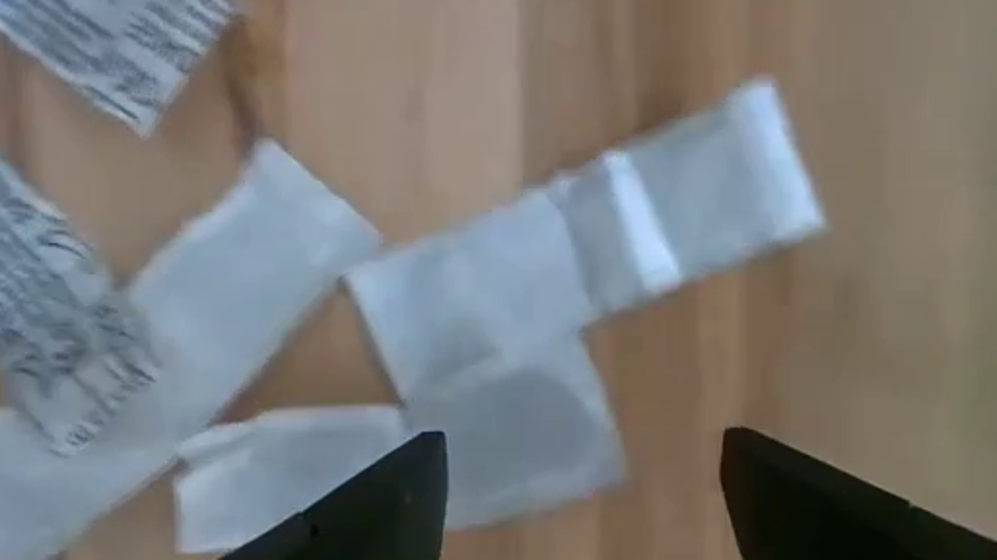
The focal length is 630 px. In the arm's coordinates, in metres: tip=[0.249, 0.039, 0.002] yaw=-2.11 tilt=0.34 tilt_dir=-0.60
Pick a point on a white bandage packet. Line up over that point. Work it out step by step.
White bandage packet: at (123, 43)
Where the gripper would land: (586, 436)
Offset right in the image ≈ -0.085 m
Offset up in the image ≈ 0.072 m
Image right, in the arm's axes = (cos(yaw), sin(yaw)) = (cos(-2.11), sin(-2.11)) = (-0.513, -0.858)
Image up, in the arm's axes = (-sin(yaw), cos(yaw)) = (0.858, -0.513)
Move = offset right × image right + offset up × image up = -0.085 × (-0.513, -0.858) + 0.072 × (0.858, -0.513) = (0.105, 0.036) m
New position = tip + move = (0.249, 0.039) + (0.105, 0.036) = (0.354, 0.075) m
Length of the move = √(0.105² + 0.036²) = 0.111 m
Lined up to begin with (within 0.02 m)? 0.111 ≥ 0.02, so no
